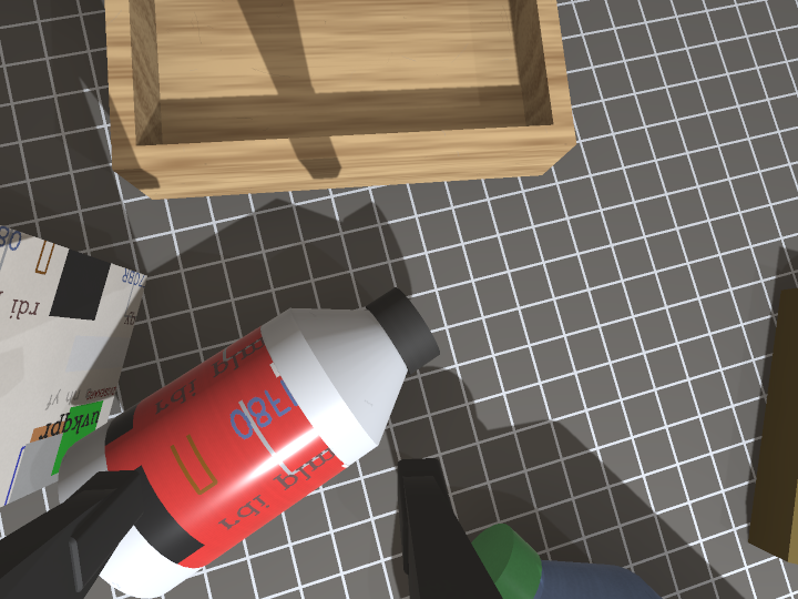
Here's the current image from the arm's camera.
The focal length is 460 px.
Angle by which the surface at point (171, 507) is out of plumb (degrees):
81
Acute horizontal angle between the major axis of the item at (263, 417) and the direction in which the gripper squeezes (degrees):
32
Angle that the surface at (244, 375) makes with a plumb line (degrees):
56
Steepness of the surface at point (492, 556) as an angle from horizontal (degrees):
90
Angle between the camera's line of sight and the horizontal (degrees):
82
